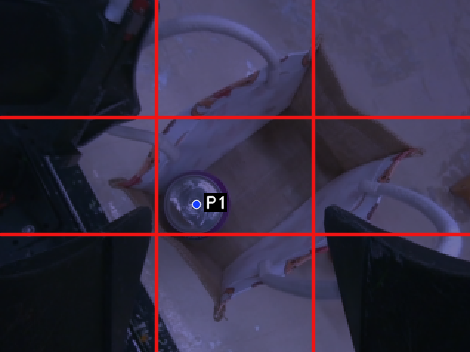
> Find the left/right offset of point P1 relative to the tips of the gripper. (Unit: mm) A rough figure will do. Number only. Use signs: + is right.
-37
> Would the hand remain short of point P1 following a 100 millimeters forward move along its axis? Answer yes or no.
no
